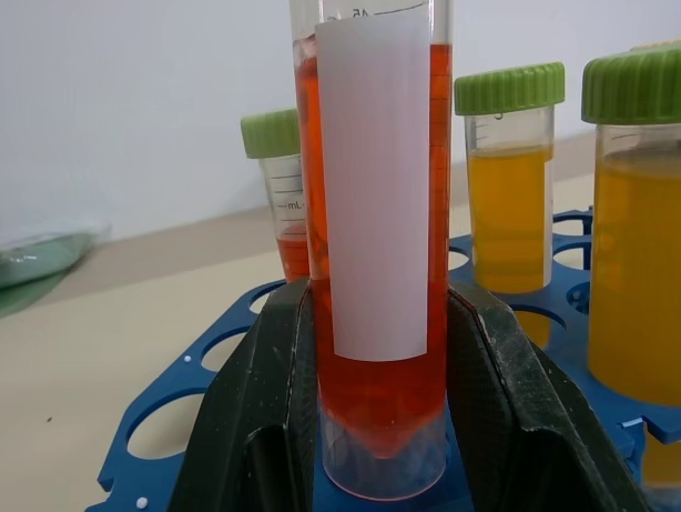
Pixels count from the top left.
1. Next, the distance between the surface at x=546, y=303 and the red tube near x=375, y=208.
10cm.
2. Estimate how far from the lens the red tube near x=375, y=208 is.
8cm.
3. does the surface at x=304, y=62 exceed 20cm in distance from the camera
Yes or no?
No.
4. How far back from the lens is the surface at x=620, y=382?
11cm.
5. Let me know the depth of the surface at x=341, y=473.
10cm.
